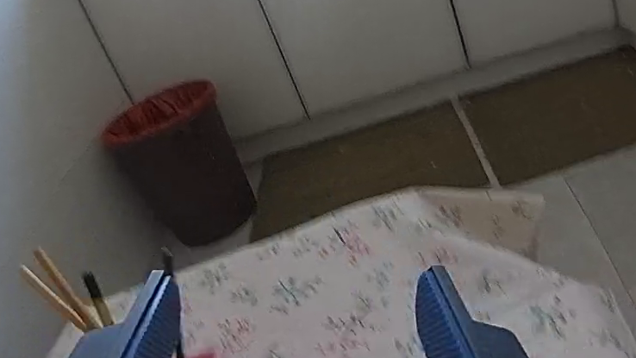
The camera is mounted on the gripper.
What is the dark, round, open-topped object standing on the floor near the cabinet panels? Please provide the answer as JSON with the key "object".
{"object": "trash bin"}
What's the physical length of the bin near (181, 167), in centimetres? Leave out the unit.
37
Please tell me the depth of the bin near (181, 167) as seen from the camera. (Unit: centimetres) Leave out the unit.
104
Does the bin near (181, 167) have a width larger than 55 cm?
no
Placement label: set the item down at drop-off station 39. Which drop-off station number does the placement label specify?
The placement label specifies drop-off station 39.
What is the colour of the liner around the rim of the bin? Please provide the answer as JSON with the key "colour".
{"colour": "red"}
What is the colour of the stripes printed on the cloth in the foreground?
The cloth is floral, not striped.
